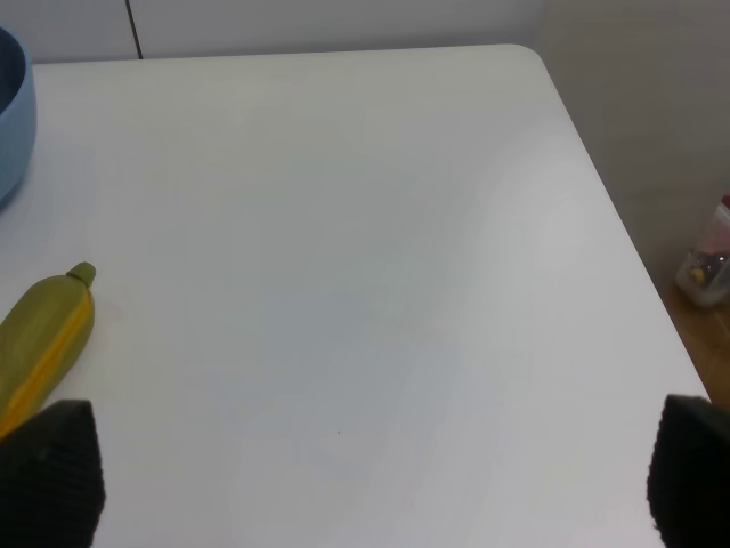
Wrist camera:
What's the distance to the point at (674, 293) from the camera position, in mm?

1305 millimeters.

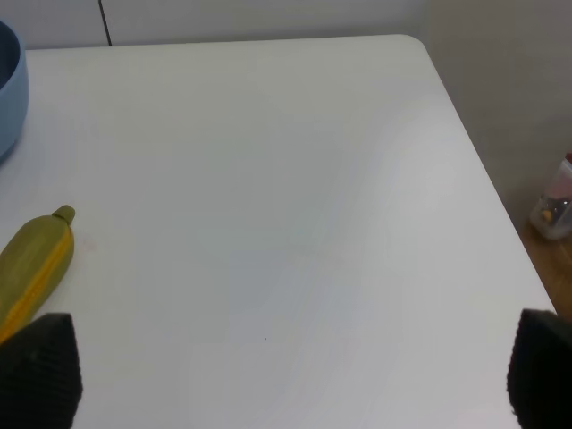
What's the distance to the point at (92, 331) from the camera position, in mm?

426 millimeters.

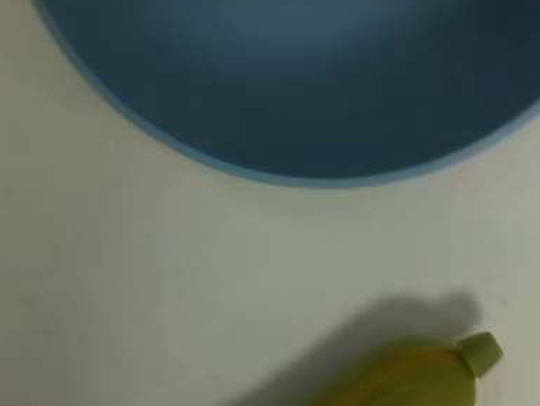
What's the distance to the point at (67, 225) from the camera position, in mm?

368 millimeters.

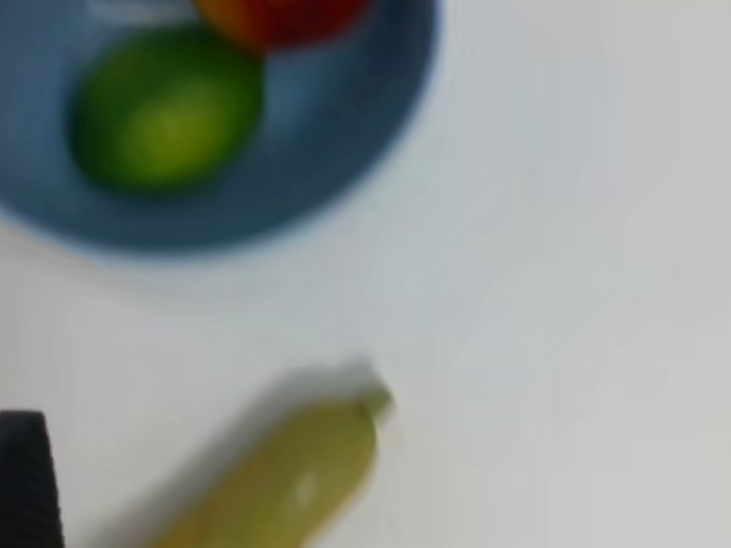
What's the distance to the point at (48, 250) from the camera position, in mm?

444 millimeters.

